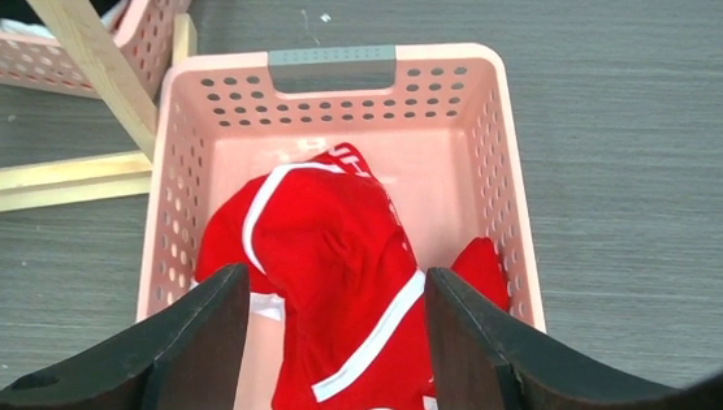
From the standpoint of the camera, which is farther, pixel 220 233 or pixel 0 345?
pixel 0 345

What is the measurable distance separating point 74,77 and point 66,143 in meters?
0.052

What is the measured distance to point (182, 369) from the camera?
8.8 centimetres

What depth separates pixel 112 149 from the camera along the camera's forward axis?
1.385 ft

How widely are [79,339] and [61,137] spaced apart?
159 mm

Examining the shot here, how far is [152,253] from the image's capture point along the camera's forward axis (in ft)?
0.994

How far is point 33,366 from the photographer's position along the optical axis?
36.2 cm

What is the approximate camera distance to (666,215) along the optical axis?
398mm

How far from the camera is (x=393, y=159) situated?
413 millimetres

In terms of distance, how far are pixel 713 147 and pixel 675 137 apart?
0.027m

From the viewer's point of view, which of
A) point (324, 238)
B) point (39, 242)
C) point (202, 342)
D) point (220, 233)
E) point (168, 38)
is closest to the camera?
point (202, 342)

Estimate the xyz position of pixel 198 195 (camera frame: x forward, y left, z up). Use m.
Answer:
(0.382, 0.112, 0.006)

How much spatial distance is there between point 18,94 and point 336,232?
310 millimetres

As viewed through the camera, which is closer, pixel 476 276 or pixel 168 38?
pixel 476 276

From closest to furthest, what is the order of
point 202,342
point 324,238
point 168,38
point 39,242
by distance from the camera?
point 202,342, point 324,238, point 39,242, point 168,38

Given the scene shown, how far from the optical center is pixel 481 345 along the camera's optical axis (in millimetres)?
91

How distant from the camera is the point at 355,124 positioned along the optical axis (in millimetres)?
409

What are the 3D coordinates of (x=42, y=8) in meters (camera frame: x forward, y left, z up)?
(0.228, 0.132, 0.081)

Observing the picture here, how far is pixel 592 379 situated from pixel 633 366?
33.0 centimetres

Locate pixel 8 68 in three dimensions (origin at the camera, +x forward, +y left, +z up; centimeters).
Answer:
(41.3, 26.6, 10.3)

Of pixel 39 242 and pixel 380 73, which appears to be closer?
pixel 380 73

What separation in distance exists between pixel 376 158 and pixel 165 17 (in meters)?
0.191

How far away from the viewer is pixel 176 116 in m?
0.349
